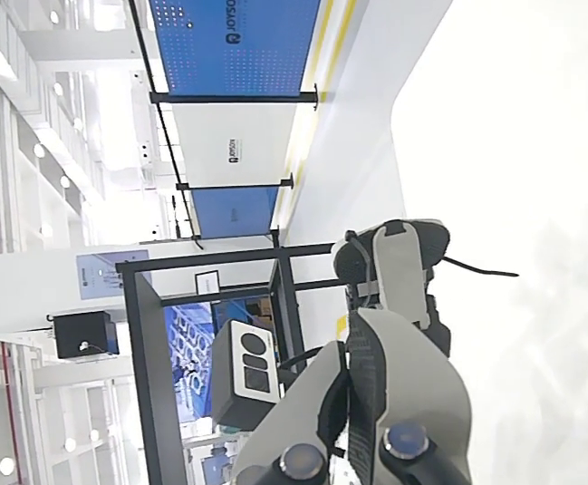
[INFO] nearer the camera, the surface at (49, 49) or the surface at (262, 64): The surface at (262, 64).
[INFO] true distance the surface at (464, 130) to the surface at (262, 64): 8 feet.
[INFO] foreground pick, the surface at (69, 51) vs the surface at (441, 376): The surface at (441, 376).
